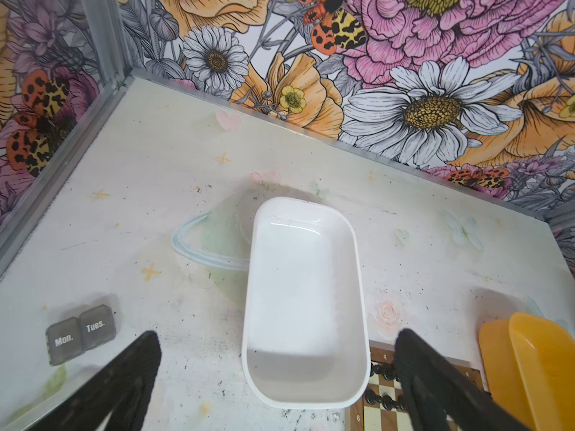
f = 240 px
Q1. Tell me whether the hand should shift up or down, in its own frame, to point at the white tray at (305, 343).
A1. In gripper coordinates, the vertical direction toward the white tray at (305, 343) is down.

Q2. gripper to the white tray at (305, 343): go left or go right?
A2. To bring the tool in line with the white tray at (305, 343), nudge it right.

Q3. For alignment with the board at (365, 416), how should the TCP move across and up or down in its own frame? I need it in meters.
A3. The sideways and vertical offset from the gripper's axis to the board at (365, 416) is 0.116 meters to the right and 0.285 meters down.

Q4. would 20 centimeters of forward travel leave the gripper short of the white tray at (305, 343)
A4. no

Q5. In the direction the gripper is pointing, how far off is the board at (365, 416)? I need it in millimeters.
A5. Along the tool axis, the board at (365, 416) sits beyond the tool tip by 106 millimeters.

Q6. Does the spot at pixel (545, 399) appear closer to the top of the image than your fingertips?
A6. No.

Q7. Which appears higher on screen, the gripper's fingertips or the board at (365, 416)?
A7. In the photo, the gripper's fingertips appear higher than the board at (365, 416).

